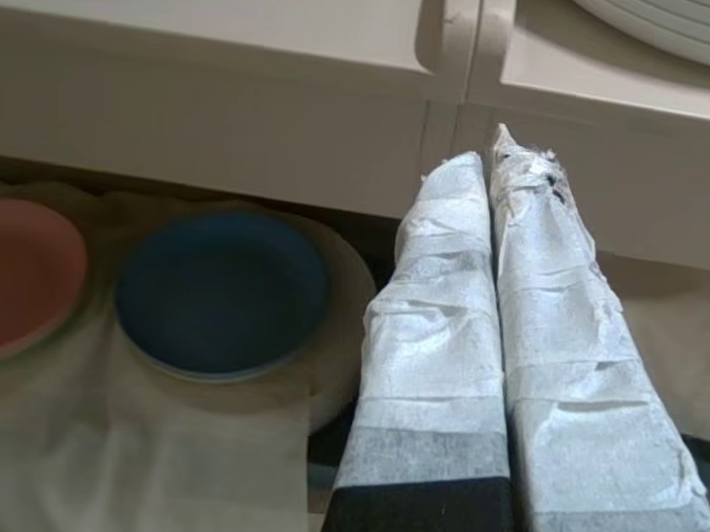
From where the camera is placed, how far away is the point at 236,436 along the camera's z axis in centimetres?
69.2

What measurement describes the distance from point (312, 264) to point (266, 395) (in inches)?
5.46

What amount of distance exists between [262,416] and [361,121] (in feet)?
1.285

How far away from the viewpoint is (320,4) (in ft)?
1.201

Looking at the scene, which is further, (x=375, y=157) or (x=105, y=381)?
(x=105, y=381)

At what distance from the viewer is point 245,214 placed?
79.9 centimetres

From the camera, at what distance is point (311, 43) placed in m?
0.346

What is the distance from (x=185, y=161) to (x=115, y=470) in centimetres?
39.9

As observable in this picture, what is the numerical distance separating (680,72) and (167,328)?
51.4 centimetres

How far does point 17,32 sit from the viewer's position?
0.354 m

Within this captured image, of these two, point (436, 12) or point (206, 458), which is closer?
point (436, 12)

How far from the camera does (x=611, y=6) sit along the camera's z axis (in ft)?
1.168

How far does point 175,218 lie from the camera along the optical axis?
2.703 ft

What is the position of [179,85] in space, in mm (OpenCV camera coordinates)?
(-79, -83, 361)

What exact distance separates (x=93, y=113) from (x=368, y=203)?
0.456 ft

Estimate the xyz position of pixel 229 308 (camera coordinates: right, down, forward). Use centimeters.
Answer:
(-11.5, 3.9, 75.3)

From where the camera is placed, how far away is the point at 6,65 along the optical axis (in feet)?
1.207

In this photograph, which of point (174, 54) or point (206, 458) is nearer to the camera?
point (174, 54)

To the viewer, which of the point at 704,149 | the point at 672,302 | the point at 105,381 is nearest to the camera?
the point at 704,149

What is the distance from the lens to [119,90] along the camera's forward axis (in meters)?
0.369

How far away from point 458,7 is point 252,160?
5.00 inches

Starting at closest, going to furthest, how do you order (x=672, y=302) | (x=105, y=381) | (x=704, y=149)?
(x=704, y=149)
(x=672, y=302)
(x=105, y=381)

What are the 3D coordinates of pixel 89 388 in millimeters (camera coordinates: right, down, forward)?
(-228, 106, 712)
